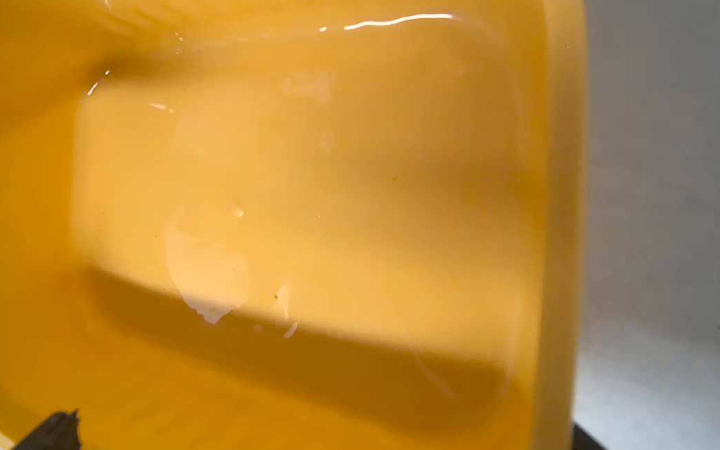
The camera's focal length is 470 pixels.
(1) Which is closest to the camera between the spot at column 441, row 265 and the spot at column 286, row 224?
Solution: spot at column 441, row 265
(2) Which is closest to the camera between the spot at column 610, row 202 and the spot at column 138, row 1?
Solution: spot at column 610, row 202
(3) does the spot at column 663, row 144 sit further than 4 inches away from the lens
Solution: yep
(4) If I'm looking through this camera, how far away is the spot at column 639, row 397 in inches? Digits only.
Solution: 5.4
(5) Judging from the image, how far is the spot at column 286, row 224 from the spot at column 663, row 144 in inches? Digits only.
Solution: 4.6
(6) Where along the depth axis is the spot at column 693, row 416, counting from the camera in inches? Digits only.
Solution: 5.3
